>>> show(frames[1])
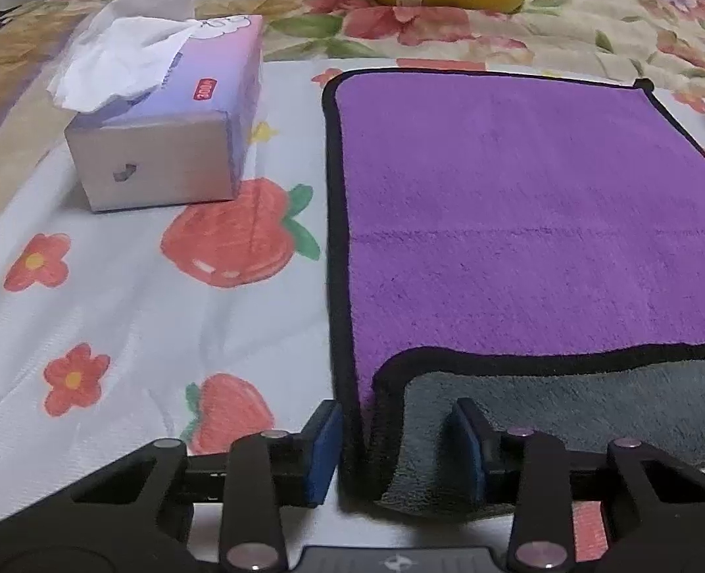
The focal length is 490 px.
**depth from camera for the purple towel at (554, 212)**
Approximately 246 millimeters.

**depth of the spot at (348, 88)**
Estimated at 334 millimeters.

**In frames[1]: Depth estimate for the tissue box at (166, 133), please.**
About 219 millimeters.

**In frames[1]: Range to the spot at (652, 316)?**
200 millimeters.

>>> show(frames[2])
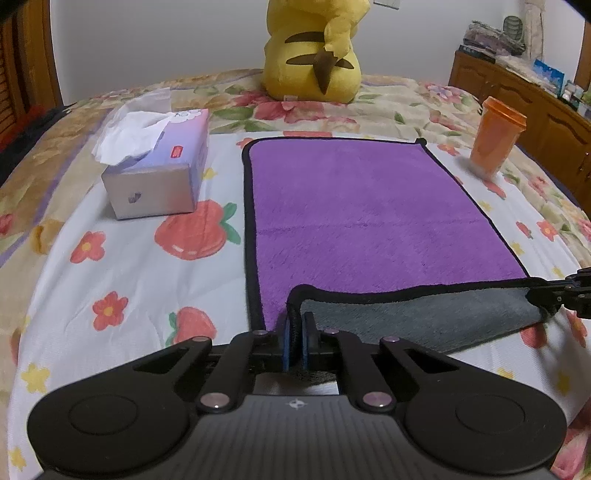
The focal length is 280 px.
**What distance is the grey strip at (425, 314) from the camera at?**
Around 178 millimeters.

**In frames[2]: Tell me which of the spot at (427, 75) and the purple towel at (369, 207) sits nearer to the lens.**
The purple towel at (369, 207), it seems.

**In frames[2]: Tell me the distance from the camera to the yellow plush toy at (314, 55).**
Roughly 462 millimeters.

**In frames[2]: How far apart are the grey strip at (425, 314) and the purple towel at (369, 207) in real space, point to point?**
Estimated: 132 millimeters.

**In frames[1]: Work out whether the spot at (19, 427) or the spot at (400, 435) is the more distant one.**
The more distant is the spot at (19, 427).

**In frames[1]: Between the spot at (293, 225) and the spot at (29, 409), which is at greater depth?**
The spot at (293, 225) is farther.

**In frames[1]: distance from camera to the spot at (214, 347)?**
About 192 millimeters from the camera.

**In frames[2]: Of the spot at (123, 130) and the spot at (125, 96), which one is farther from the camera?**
The more distant is the spot at (125, 96).

